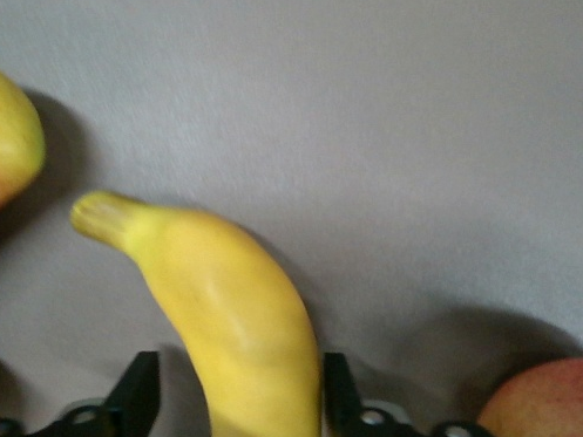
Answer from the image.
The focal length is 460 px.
Estimate the true distance between the spot at (243,295) and the spot at (564,322). Round it. Reply in plain English.
=> It comes to 12 cm.
Estimate the distance between the camera and the banana located at (230,320). Round it. Reply in plain English.
=> About 13 cm.
Is it the spot at (243,295) or the spot at (74,234) that's farther from the camera? Reply in plain English.
=> The spot at (74,234) is farther.
Where along the depth axis is the spot at (512,375), counting from the camera? Round it. Reply in plain English.
=> It's roughly 16 cm from the lens.
What's the straight distance from the banana located at (230,320) over to the spot at (375,417)? Round it. Reply in plain English.
=> 5 cm or so.
